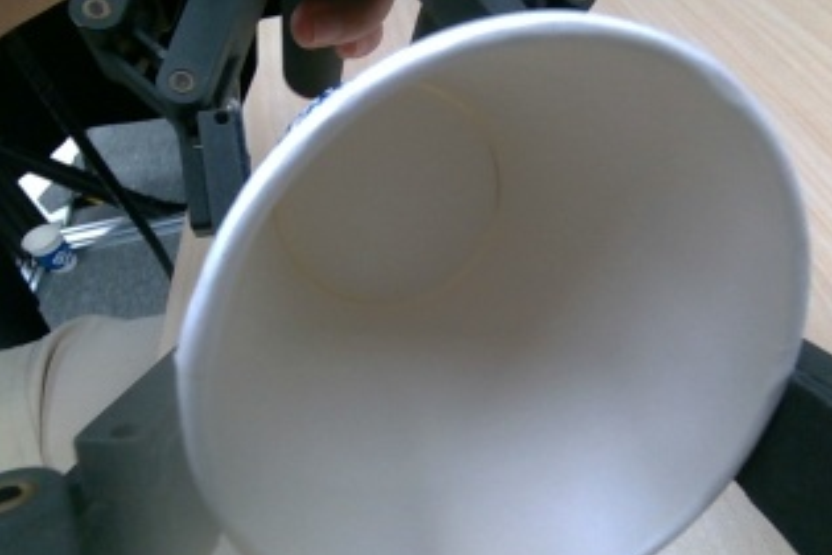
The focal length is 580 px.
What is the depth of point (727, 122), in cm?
6.5
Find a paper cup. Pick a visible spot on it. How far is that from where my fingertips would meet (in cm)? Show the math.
Where the fingertips would meet: at (474, 347), depth ≈ 11.2 cm
Paper cup: at (495, 321), depth ≈ 12.0 cm
Ahead = object depth - fingertip depth = 12.0 - 11.2 = 0.8 cm
Right of the fingertips ≈ 0.5 cm
Down from the fingertips ≈ -0.5 cm
Straight-line distance = sqrt(ahead^2 + right^2 + down^2) = sqrt(0.8^2 + 0.5^2 + (-0.5)^2) = 1.1 cm
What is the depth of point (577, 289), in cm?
10.1
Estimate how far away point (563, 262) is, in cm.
10.4
